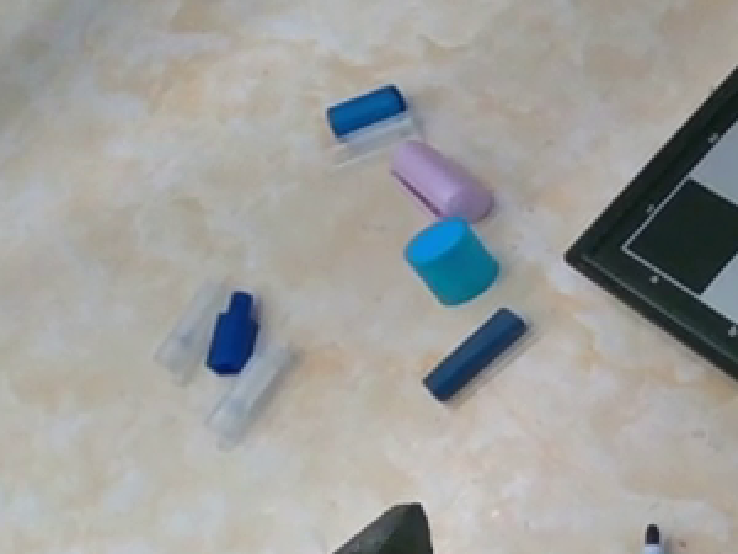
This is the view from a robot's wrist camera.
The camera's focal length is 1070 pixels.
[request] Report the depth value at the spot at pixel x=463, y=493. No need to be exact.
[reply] Roughly 0.37 m.
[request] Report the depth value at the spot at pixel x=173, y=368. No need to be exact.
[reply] Roughly 0.46 m.
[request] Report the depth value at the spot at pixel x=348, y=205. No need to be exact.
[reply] Roughly 0.46 m.
